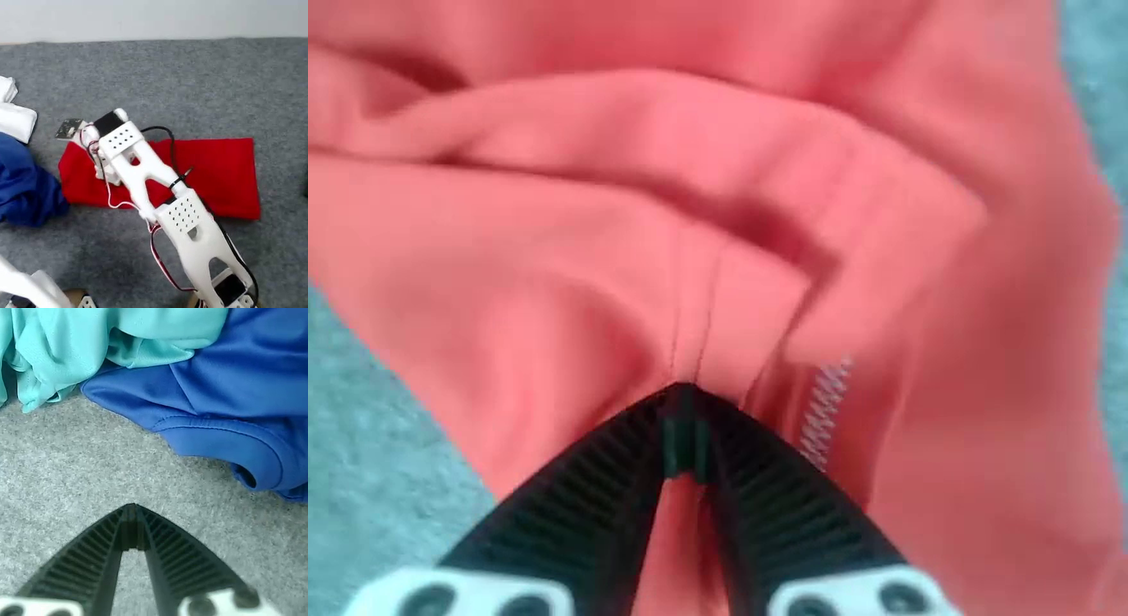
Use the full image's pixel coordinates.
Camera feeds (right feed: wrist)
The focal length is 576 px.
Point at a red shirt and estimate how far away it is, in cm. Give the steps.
Position in the image: (628, 194)
Edge pixels: (332, 308), (1101, 308)
Size in pixels = 1101 - 332 = 769 px
True size ≈ 14.8 cm
Distance = focal length × true size / size in pixels = 576 × 14.8 / 769 = 11.1 cm
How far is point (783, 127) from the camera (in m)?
0.100
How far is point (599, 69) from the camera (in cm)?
9.6
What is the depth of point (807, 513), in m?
0.091
